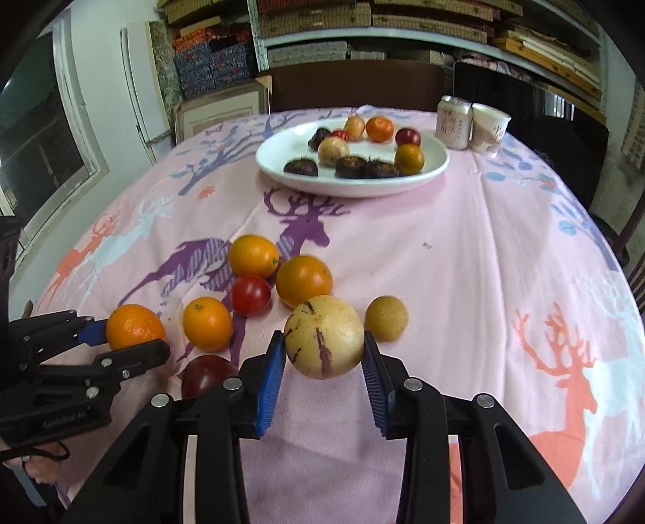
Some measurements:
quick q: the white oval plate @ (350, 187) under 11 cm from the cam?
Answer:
No
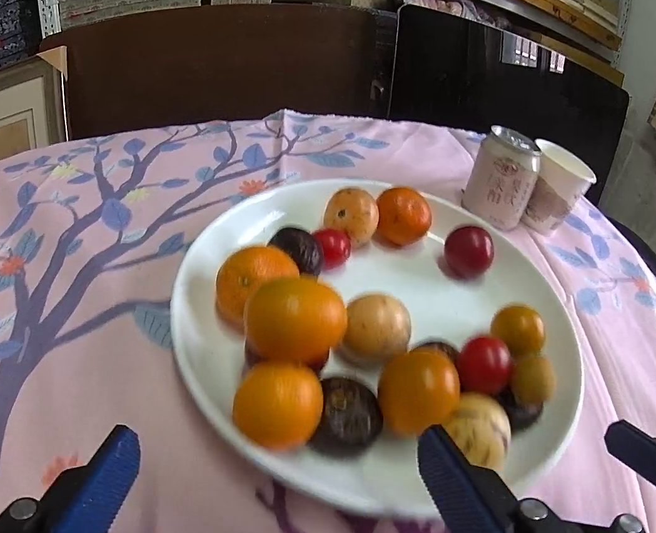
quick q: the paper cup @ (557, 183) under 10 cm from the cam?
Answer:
No
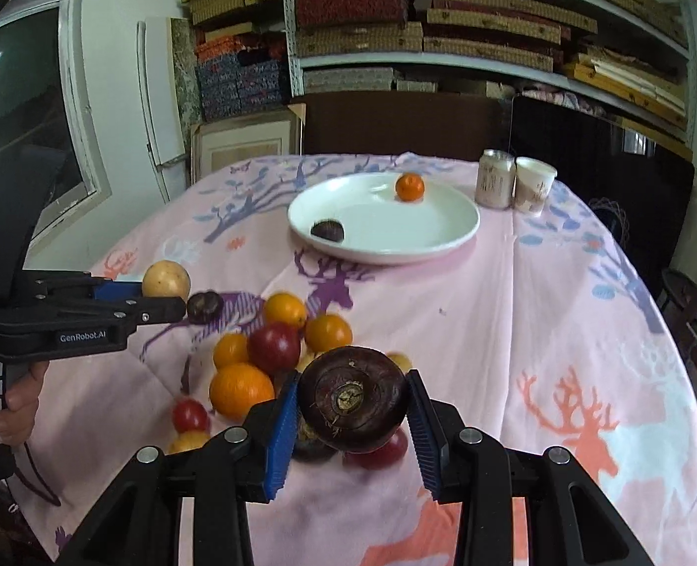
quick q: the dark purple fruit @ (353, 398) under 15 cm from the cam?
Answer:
Yes
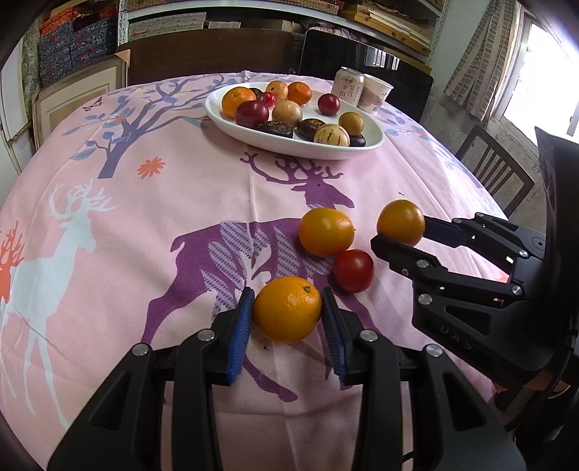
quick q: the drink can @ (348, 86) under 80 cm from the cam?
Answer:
Yes
